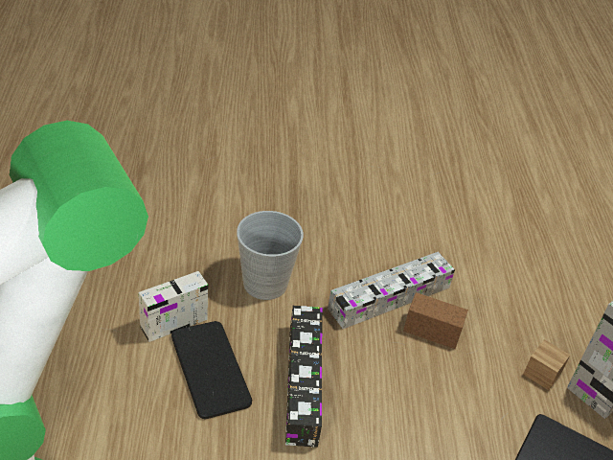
Depth reading at the cup at (269, 240)?
Options: 221.2cm | 120.9cm
-> 120.9cm
How far is the cube at (546, 364) from where the picture was taken?
Options: 60.6cm | 202.2cm | 110.6cm
-> 110.6cm
I want to know how far pixel (536, 453) is from the camera.
Options: 472.6cm | 221.3cm | 103.6cm | 1009.6cm
-> 103.6cm
Is it the box at (389, 289) or pixel (310, 438) that's closer to the camera?
Options: pixel (310, 438) | the box at (389, 289)
-> pixel (310, 438)
Looking at this photo, would you say pixel (243, 401) is nearer to the camera than pixel (149, 253)?
Options: No | Yes
-> Yes
I'd like the distance from the camera to pixel (500, 285).
Options: 273.8cm | 126.3cm
-> 126.3cm
